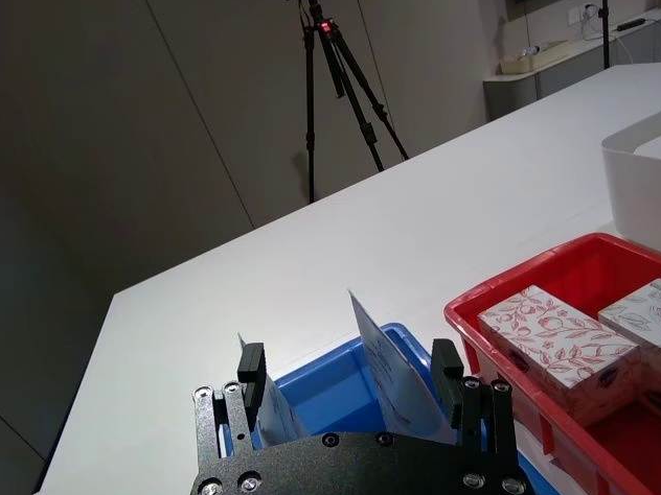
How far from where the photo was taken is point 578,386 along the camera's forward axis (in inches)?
11.32

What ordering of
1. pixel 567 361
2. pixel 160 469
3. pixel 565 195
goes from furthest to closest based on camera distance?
1. pixel 565 195
2. pixel 160 469
3. pixel 567 361

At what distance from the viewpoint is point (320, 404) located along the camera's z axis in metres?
0.391

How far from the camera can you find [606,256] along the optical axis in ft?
1.332

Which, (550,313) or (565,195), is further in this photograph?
(565,195)

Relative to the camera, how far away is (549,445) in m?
0.306

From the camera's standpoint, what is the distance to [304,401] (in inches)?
15.27

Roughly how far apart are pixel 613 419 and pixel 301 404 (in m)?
0.261

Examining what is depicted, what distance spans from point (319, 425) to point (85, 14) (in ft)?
5.899

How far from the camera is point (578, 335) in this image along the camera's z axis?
12.22 inches

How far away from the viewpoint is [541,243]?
58.4 cm

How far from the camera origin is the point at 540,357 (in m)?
0.308

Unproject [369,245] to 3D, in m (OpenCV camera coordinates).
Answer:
(0.067, -0.002, 0.707)

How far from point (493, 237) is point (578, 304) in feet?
0.692

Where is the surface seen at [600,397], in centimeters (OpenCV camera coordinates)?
(20.2, 11.2, 30.2)

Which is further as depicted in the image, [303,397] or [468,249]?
[468,249]

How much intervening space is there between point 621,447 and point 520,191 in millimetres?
468

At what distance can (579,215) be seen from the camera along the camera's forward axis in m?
0.608

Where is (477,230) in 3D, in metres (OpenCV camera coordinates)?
(0.228, -0.027, 0.638)

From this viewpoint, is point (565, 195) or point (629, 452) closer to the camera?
point (629, 452)

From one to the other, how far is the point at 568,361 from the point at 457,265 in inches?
11.66

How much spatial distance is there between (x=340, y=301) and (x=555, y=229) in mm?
334

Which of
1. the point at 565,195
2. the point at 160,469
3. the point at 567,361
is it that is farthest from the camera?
the point at 565,195
